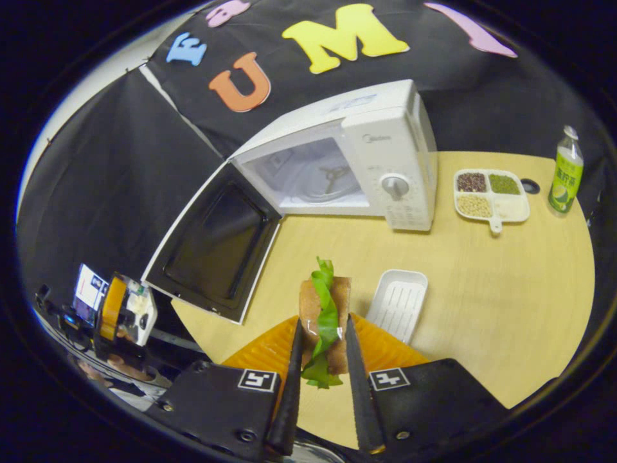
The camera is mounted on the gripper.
**distance from camera to the surface at (348,205) (m)?**
0.427 metres

**How far would I have to move to get from the surface at (279,358) to the surface at (411,298) in a straight line (m)?**
0.247 metres

**Of the two, the surface at (279,358) and the surface at (175,344), which one is farther back?**
The surface at (175,344)

**Looking at this photo, what's the depth of the surface at (411,298) (m)?**
0.261 metres

**Under 0.33 metres from the camera, the surface at (459,346)? Reply YES or NO.**
YES

